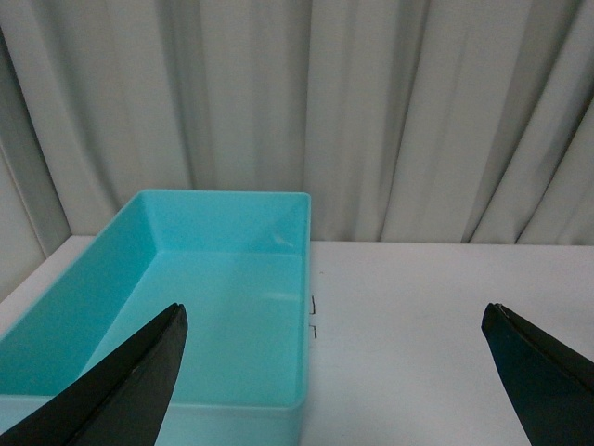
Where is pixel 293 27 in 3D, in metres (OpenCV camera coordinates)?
(-0.003, -0.234, 0.429)

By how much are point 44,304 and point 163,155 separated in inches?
9.81

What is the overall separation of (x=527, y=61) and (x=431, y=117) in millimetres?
130

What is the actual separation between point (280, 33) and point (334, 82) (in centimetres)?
8.4

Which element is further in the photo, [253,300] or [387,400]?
[253,300]

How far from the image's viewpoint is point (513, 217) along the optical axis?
575mm

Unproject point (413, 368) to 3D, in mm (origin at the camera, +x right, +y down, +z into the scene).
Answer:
(124, 149, 393)

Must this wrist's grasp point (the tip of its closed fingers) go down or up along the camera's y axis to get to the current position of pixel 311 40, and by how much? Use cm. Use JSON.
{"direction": "up", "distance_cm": 23.8}

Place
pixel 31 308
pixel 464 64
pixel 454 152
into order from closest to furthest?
pixel 31 308 < pixel 464 64 < pixel 454 152

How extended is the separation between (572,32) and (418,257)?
1.091 feet

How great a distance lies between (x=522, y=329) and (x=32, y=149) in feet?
2.016

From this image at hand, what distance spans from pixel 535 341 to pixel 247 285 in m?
0.435

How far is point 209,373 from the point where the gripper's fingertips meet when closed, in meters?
0.320

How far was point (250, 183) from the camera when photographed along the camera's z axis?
1.765 ft

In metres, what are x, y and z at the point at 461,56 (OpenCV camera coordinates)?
(0.193, -0.201, 0.430)

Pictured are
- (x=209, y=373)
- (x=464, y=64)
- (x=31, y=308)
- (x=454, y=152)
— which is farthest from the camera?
(x=454, y=152)

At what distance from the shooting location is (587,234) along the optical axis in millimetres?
587

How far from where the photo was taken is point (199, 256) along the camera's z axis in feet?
1.816

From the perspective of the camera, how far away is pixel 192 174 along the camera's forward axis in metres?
0.537

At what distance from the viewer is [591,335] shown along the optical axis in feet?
1.444

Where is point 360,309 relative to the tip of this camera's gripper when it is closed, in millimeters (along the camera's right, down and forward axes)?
(72, 82, 367)

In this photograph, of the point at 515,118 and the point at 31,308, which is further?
the point at 515,118

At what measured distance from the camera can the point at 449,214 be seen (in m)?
0.566

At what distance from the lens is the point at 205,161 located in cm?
52.8

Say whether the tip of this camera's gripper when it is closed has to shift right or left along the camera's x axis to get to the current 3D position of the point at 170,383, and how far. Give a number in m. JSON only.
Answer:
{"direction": "left", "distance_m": 0.040}

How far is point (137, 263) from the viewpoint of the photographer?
1.656 feet

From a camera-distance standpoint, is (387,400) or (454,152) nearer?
(387,400)
